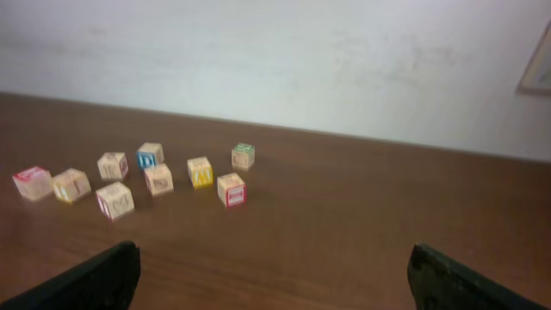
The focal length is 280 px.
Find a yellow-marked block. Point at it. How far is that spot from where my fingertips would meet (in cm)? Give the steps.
Where the fingertips would meet: at (272, 257), depth ≈ 9.5 cm
Yellow-marked block: at (200, 168), depth ≈ 41.1 cm
Forward = object depth − fingertip depth = 41.1 − 9.5 = 31.6 cm
Right of the fingertips ≈ -10.7 cm
Down from the fingertips ≈ -1.4 cm
Straight-line distance = √(forward² + right² + down²) = √(31.6² + (-10.7)² + (-1.4)²) = 33.4 cm
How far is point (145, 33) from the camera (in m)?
0.603
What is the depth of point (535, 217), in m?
0.400
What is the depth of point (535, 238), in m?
0.361
